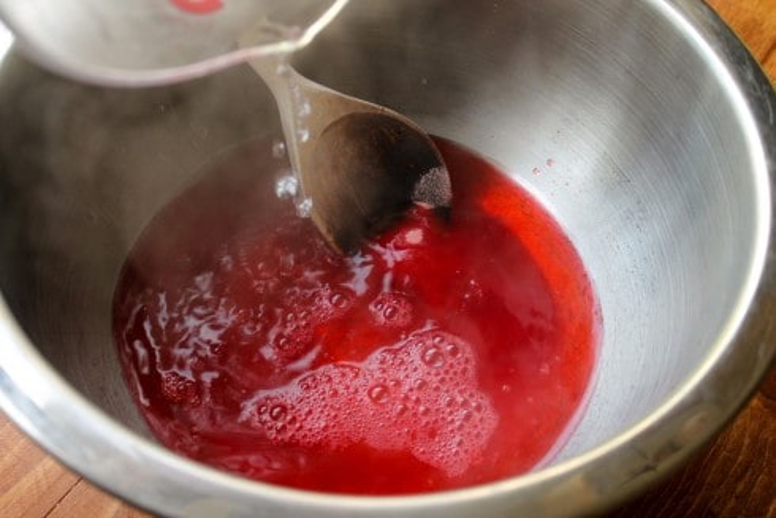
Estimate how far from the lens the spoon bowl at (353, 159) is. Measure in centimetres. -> 46.3 centimetres
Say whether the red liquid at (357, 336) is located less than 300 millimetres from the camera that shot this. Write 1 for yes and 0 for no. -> 0
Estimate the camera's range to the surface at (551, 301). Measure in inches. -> 17.9 inches
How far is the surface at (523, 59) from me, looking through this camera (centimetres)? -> 46.4 centimetres
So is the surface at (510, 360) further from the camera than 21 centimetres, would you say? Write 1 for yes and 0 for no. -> 1
